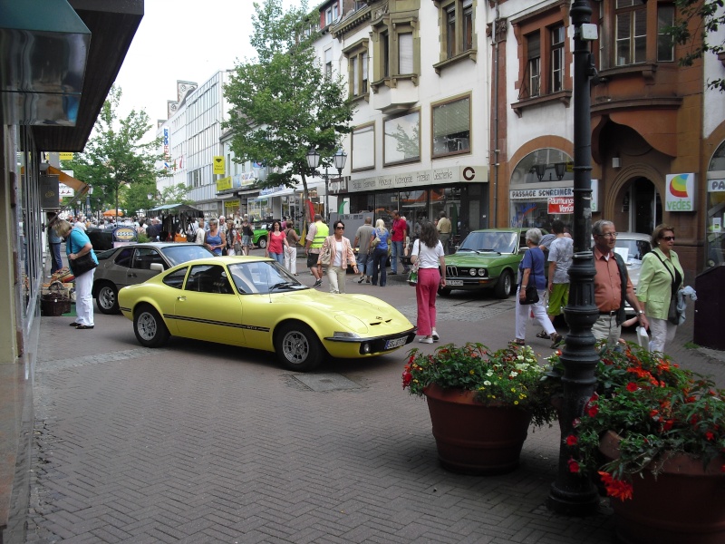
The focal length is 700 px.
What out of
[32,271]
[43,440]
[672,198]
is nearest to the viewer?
[43,440]

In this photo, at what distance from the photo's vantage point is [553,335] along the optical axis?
33.9 ft

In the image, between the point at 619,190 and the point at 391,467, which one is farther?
the point at 619,190

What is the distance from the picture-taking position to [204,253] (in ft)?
47.0

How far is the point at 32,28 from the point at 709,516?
14.3 feet

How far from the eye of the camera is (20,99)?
5.77 metres

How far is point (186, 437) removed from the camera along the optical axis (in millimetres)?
6148

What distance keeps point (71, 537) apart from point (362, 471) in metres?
2.07

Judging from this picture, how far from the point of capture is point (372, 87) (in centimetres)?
3056

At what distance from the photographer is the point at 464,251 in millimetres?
17703

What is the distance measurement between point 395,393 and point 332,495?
118 inches

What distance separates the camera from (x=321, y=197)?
3884 centimetres

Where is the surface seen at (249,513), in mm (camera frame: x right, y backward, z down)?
(-731, -4516, 1565)

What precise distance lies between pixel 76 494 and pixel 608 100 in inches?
661

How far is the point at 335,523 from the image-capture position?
4.36 meters

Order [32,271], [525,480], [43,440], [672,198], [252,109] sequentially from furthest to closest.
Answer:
[252,109] > [672,198] > [32,271] > [43,440] > [525,480]

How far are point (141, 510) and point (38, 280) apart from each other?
9722 mm

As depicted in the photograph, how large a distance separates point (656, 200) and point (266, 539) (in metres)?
17.7

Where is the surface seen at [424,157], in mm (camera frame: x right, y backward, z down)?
(2514, -28219, -4642)

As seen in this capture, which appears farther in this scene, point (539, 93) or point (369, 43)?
point (369, 43)

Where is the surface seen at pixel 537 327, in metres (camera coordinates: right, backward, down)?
(3.17, -12.60, 1.01)

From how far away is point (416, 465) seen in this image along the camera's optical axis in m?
5.41

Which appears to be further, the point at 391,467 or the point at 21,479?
the point at 391,467
